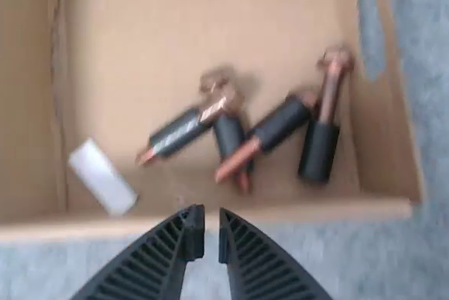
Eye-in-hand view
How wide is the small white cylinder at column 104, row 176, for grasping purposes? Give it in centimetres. About 2.2 centimetres.
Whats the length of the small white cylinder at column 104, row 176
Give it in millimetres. It measures roughly 52 millimetres.
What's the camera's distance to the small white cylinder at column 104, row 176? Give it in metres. I'd estimate 0.219 metres.
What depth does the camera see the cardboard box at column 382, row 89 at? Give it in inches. Depth: 6.8 inches.
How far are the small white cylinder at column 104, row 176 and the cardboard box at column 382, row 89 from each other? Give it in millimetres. Somewhere around 167 millimetres.
